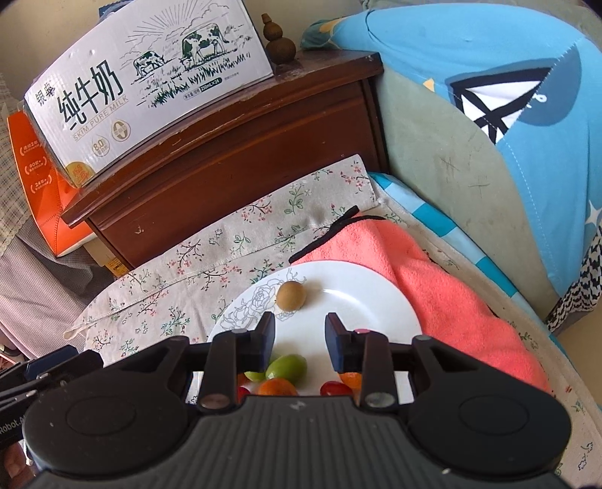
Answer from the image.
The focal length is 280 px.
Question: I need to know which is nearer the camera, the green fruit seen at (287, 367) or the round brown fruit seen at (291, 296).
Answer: the green fruit

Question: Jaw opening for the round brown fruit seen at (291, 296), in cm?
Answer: 2.8 cm

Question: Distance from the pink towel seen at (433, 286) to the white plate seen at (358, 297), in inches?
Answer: 2.6 in

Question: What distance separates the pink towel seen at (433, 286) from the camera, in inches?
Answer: 8.5 in

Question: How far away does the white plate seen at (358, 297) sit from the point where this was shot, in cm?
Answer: 24.1 cm

